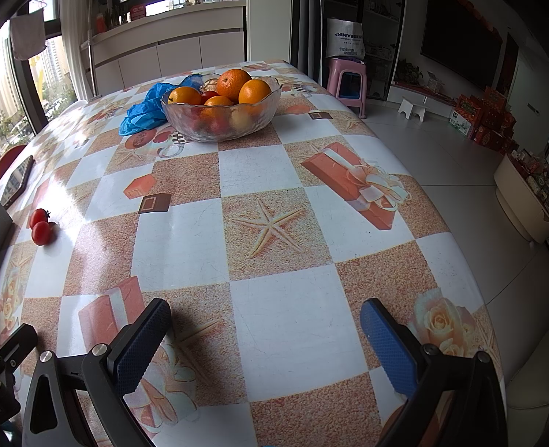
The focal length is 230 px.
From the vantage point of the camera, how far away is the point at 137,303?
10.7cm

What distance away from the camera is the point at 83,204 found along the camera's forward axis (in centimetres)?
15.5

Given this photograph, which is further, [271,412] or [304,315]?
[304,315]

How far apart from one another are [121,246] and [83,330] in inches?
2.57

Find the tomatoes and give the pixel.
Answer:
(40, 227)

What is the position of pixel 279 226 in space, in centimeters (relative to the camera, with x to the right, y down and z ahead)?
(0.3, 0.2, 14.6)

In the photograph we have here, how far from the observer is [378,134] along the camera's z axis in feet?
4.658

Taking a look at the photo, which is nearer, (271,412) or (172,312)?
(271,412)

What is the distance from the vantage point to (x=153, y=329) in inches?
3.22

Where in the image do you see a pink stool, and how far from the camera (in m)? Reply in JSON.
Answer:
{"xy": [346, 84], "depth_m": 1.373}

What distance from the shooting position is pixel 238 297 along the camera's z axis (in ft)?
0.377

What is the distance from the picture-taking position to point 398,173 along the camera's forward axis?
18.2cm

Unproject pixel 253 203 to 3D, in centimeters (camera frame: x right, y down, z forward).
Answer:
(-1.5, -1.4, 15.8)

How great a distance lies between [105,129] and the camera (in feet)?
0.857

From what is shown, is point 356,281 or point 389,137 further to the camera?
point 389,137

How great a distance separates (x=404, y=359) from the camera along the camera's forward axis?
0.196ft

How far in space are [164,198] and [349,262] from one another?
0.463 feet

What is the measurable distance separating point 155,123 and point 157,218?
0.170 m

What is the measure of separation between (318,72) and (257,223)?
1.563m
